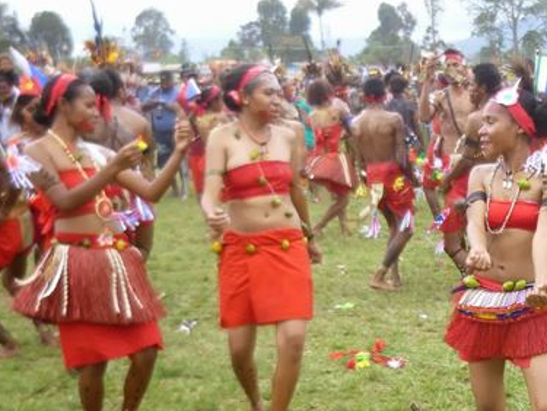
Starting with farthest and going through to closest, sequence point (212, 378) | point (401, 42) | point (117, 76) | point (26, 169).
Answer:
point (401, 42) > point (117, 76) > point (212, 378) > point (26, 169)

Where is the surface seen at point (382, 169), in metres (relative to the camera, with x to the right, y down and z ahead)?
(1.02, -0.33, 9.01)

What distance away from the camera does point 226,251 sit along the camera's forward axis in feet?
17.1

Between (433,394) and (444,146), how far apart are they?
4324mm

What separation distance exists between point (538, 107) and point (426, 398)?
2411 mm

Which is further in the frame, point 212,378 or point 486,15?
point 486,15

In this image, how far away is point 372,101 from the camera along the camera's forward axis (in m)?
9.23

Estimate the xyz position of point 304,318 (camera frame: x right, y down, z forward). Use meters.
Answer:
(0.16, 0.60, 5.08)

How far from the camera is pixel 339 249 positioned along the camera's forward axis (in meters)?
11.2

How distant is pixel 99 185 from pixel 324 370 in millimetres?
2579

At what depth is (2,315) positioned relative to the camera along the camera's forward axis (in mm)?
8833

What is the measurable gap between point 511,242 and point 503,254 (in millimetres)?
59

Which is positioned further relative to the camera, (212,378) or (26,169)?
(212,378)

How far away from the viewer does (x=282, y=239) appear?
16.7ft

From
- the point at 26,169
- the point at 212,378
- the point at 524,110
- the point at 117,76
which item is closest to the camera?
the point at 524,110

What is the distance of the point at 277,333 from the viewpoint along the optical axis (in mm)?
5109

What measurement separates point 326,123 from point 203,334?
401 cm

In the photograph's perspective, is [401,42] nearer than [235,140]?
No

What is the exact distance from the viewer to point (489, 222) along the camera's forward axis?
13.3ft

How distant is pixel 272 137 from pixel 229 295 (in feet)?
2.89

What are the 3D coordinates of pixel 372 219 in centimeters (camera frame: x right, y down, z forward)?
(117, 16, 1131)

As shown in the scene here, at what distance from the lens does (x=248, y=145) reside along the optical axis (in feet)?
17.0

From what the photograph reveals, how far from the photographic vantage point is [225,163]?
515 cm
